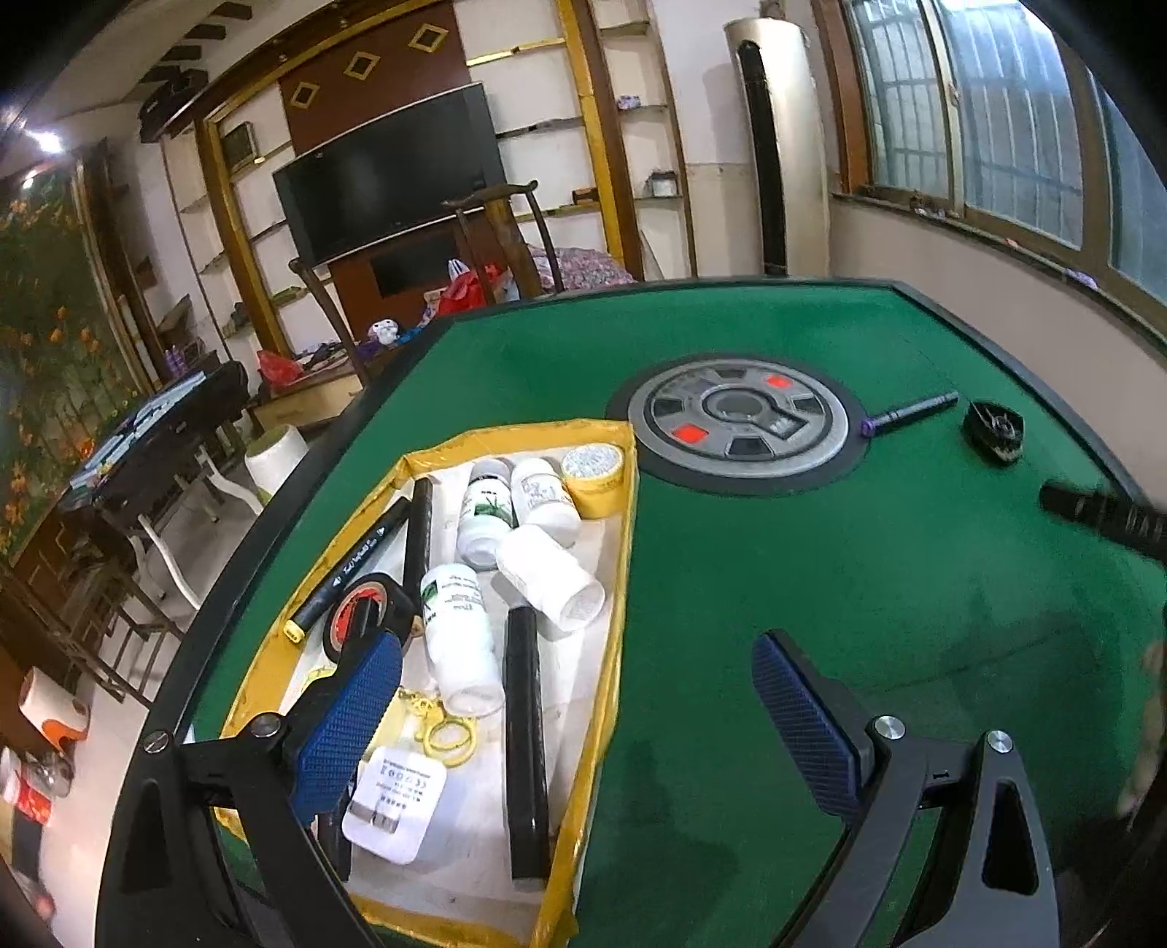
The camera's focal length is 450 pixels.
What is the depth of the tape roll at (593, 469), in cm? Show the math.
True span ≈ 4.8 cm
Opposite edges: (592, 444), (592, 518)
Span in pixels = 518 - 444 = 74 px
Depth = focal length × true span / span in pixels = 450 × 4.8 / 74 = 29.2 cm
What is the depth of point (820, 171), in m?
1.32
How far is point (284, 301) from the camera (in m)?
2.15
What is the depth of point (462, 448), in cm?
31.8
